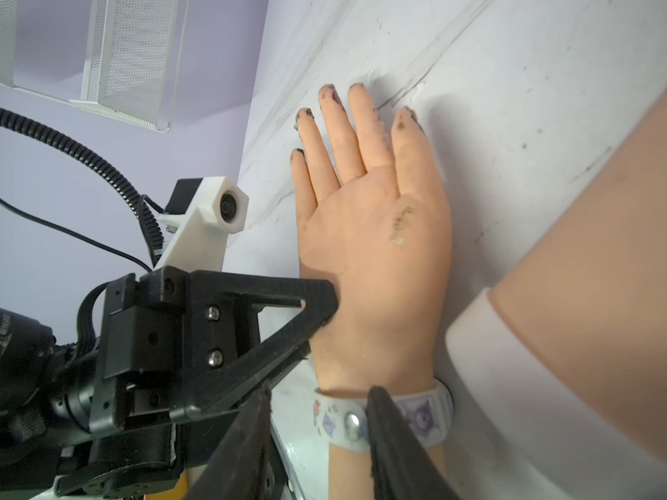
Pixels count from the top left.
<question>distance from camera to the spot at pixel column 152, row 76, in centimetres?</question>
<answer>33.7 cm</answer>
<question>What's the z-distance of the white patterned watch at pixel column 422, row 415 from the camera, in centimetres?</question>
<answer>11.0 cm</answer>
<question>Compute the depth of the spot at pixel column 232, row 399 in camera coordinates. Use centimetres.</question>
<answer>13.2 cm</answer>
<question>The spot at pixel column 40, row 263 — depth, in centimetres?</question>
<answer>42.0 cm</answer>
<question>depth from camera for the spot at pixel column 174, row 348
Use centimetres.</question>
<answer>13.4 cm</answer>
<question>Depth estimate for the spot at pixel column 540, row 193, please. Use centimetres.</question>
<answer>10.6 cm</answer>
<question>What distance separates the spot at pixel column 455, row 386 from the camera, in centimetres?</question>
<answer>12.7 cm</answer>
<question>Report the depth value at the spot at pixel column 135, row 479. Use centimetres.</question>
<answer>22.1 cm</answer>
